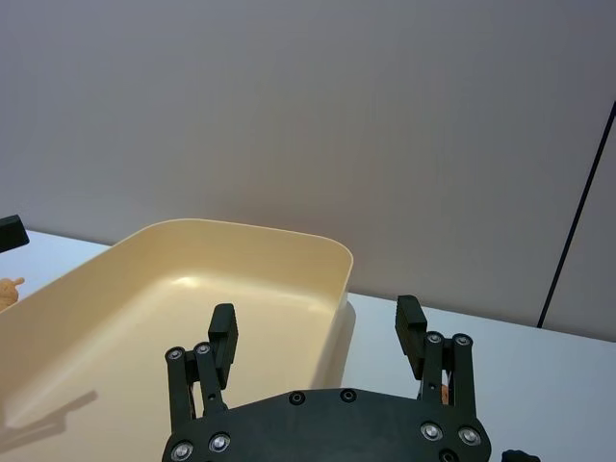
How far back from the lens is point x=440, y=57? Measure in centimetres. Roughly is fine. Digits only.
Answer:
33
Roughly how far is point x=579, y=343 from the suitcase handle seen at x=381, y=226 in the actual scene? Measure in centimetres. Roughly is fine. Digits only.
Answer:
no suitcase handle in view
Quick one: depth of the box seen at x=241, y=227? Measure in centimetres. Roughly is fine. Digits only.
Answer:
44
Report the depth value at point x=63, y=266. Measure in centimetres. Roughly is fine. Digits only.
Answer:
51
